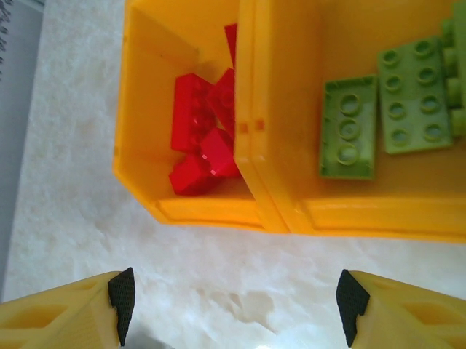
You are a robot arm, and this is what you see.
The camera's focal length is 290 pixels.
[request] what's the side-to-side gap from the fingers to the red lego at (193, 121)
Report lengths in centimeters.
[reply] left 3.3 cm
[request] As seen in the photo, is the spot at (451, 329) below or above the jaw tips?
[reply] below
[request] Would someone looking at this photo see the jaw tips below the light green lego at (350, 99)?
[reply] yes
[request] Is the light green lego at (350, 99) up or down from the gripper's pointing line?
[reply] up
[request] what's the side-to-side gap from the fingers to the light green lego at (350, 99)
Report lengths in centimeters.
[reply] right 7.4 cm
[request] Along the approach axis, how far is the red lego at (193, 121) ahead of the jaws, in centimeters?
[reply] 16.3 cm
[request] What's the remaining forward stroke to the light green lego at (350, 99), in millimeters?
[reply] 114 mm
